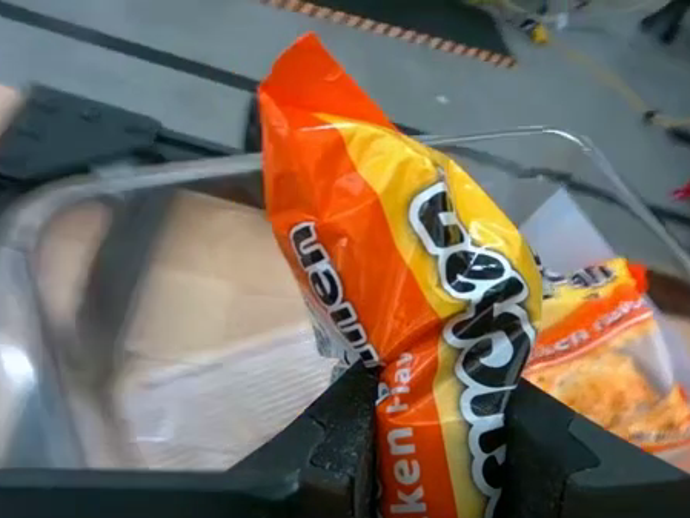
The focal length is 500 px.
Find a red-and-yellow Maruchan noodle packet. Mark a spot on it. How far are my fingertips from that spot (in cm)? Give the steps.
Where the fingertips would meet: at (421, 368), depth ≈ 11.0 cm
Red-and-yellow Maruchan noodle packet: at (583, 368), depth ≈ 20.2 cm
Forward = object depth − fingertip depth = 20.2 − 11.0 = 9.2 cm
Right of the fingertips ≈ 7.5 cm
Down from the fingertips ≈ 1.6 cm
Straight-line distance = √(forward² + right² + down²) = √(9.2² + 7.5² + 1.6²) = 12.0 cm
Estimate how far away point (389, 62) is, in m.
2.026
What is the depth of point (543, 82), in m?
2.402
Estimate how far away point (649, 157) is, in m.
2.360
